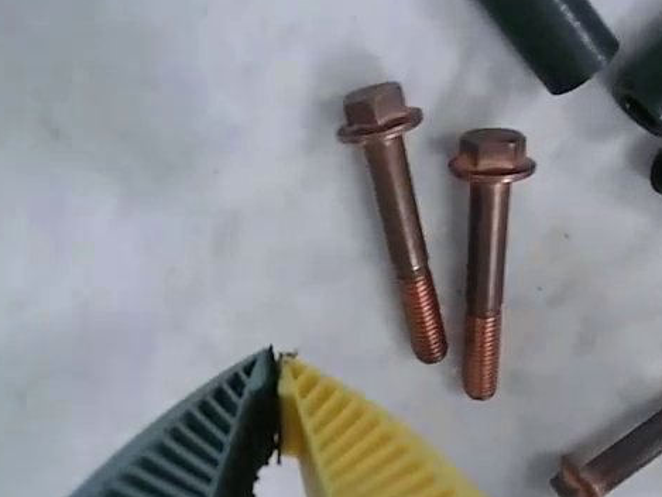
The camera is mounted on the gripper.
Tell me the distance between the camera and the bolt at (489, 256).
Around 16.4 cm

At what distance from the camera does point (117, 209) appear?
Around 16.5 cm

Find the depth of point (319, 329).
Around 17.8 cm

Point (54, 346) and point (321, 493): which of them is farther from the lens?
Point (54, 346)

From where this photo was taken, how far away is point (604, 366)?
Around 18.9 cm

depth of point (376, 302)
Around 17.7 cm

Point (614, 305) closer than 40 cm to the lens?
Yes

